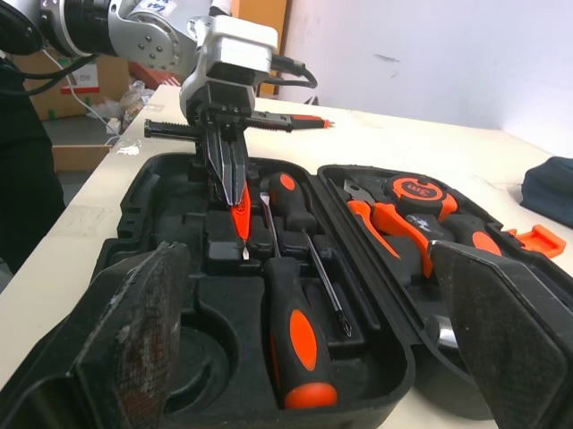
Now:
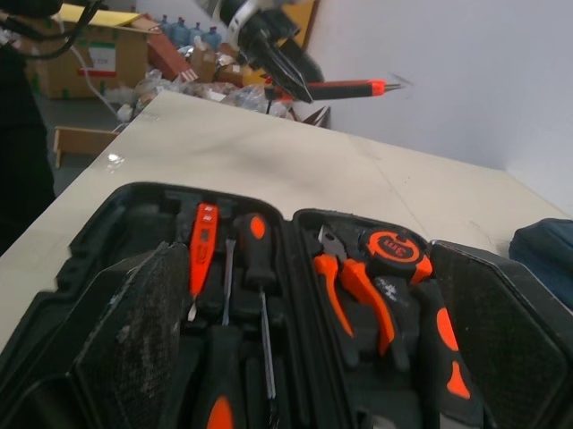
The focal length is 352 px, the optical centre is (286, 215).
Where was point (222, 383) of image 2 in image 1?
[292, 301]
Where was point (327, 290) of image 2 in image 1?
[366, 225]
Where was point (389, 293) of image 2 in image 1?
[423, 226]
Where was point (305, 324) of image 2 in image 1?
[354, 252]
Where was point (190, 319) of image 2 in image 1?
[245, 259]
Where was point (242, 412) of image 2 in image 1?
[316, 323]
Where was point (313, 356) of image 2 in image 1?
[369, 275]
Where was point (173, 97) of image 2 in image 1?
[172, 89]
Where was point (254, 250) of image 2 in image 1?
[290, 199]
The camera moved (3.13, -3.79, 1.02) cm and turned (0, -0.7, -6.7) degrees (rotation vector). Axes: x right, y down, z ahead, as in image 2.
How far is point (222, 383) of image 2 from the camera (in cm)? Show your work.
In image 1: (292, 301)
Lens distortion: small
Without the rotation = (292, 301) rotated by (0, 0.7, 6.7) degrees = (286, 301)
Shift in y = 301 - 383 = -82 px
Pixels from centre = 301 - 215 = 86 px
Depth = (focal length × move down - pixels from centre × move ahead) / shift = (352 × (-3.79) - 86 × 1.02) / (-82) = (-1334.08 - 87.72) / (-82) = -1421.8 / (-82) = 17.3 cm
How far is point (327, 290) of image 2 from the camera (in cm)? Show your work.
In image 1: (366, 225)
Lens distortion: small
Without the rotation = (366, 225) rotated by (0, 0.7, 6.7) degrees = (369, 235)
Shift in y = 235 - 290 = -55 px
Pixels from centre = 235 - 215 = 20 px
Depth = (focal length × move down - pixels from centre × move ahead) / shift = (352 × (-3.79) - 20 × 1.02) / (-55) = (-1334.08 - 20.4) / (-55) = -1354.48 / (-55) = 24.6 cm
